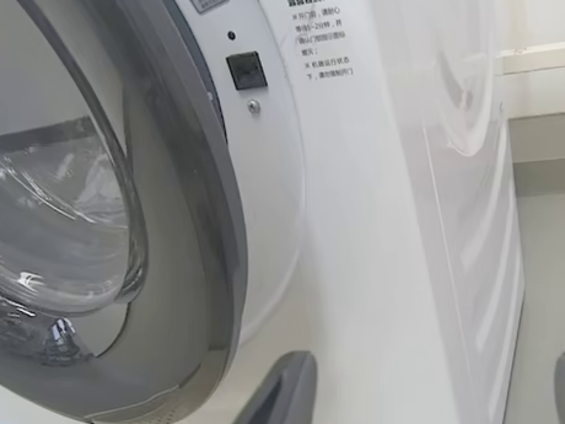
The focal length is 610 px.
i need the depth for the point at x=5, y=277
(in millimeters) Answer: Depth: 533 mm.
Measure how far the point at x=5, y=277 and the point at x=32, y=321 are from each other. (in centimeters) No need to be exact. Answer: About 4 cm apart.
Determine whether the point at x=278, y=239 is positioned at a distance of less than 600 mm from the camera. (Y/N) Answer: Y.
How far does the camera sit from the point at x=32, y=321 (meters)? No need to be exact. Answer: About 0.52 m from the camera.
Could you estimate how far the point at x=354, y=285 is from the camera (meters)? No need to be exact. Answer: 0.40 m, roughly.
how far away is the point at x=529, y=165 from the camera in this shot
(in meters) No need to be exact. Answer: 0.95 m.
